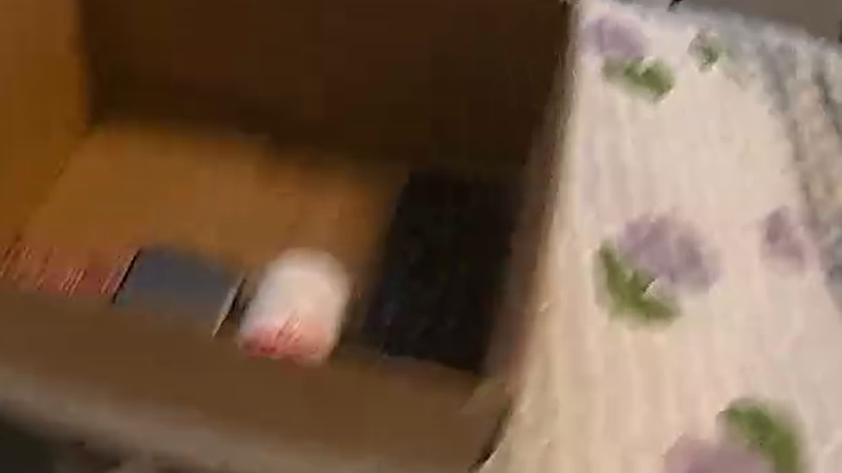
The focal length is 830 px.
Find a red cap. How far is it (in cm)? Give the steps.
Position in the image: (297, 297)
Edge pixels: (253, 292), (342, 318)
Span in pixels = √((342 − 253)² + (318 − 292)²) = 93 px
Actual span ≈ 3.3 cm
Depth = focal length × actual span / span in pixels = 830 × 3.3 / 93 = 29.5 cm
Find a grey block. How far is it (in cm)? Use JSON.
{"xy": [179, 283], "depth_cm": 28.9}
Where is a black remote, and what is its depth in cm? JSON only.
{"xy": [437, 263], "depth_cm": 32.0}
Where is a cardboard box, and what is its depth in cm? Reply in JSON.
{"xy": [170, 404], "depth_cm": 22.6}
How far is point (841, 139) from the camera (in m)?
0.400
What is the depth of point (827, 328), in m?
0.311
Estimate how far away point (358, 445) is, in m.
0.217
